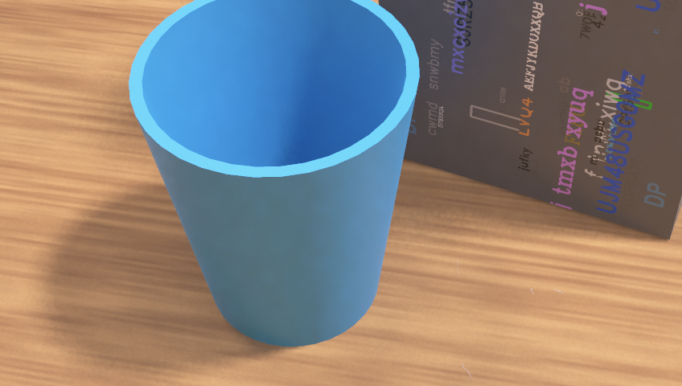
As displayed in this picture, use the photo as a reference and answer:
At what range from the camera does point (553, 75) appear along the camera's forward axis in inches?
11.96

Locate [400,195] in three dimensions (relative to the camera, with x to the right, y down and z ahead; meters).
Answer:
(0.017, 0.001, 0.344)

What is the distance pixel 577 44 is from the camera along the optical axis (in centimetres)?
29.3

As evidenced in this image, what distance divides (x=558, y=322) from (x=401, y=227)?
53mm

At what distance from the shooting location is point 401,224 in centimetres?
33.6

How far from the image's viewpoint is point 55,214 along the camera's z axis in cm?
34.3

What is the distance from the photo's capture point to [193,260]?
1.083 ft

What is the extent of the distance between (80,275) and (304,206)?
0.099 m

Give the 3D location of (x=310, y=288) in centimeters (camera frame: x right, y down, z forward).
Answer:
(-0.7, 2.3, 28.5)

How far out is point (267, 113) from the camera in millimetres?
312

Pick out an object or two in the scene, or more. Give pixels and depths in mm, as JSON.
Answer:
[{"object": "cup", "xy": [280, 111], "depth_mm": 312}]

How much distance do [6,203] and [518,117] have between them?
152 mm

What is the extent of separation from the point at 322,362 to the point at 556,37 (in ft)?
0.337

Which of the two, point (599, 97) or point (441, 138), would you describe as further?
point (441, 138)

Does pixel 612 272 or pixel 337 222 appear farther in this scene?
pixel 612 272

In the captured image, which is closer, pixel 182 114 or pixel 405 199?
pixel 182 114

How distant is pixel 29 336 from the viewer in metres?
0.314

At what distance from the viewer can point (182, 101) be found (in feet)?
0.954
